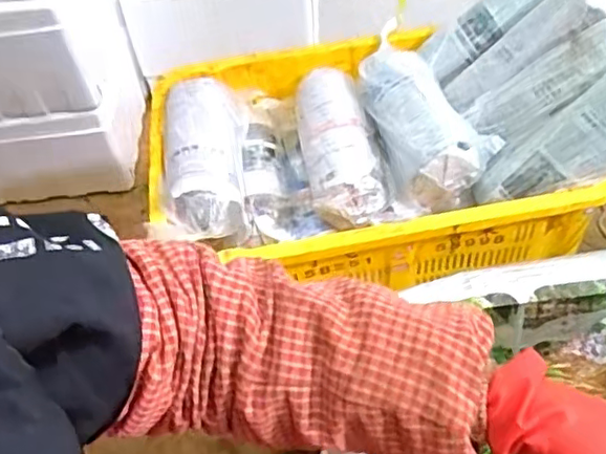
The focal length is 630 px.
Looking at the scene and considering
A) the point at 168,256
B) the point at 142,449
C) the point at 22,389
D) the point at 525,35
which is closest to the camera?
the point at 22,389

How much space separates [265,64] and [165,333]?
83.4 cm

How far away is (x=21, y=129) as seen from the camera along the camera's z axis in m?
1.813

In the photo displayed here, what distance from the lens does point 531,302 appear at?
0.664 metres

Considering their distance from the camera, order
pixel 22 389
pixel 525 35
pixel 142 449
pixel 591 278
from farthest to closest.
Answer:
pixel 142 449 → pixel 525 35 → pixel 591 278 → pixel 22 389

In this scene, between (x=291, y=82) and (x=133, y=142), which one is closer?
(x=291, y=82)

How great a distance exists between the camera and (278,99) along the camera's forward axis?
111.1cm

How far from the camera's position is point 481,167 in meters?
0.856

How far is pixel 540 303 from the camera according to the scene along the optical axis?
0.667 m

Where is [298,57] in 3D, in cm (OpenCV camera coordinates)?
(-0.8, -29.3, 108.5)

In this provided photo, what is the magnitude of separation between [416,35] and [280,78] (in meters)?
0.246

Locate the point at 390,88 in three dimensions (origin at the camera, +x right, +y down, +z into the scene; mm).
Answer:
(135, -213, 960)

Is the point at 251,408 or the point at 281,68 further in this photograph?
the point at 281,68

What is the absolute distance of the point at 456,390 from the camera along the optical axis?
30.1 cm

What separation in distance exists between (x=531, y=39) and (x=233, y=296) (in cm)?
74.8

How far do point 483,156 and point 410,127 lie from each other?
116mm

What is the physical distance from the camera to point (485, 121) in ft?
2.964

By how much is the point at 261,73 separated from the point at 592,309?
676 mm

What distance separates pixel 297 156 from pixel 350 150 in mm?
164

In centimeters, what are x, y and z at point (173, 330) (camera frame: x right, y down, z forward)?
(-6.6, 5.3, 32.2)

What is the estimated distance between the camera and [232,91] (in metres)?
1.066

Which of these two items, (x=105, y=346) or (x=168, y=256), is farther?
(x=168, y=256)

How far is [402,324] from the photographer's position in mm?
317
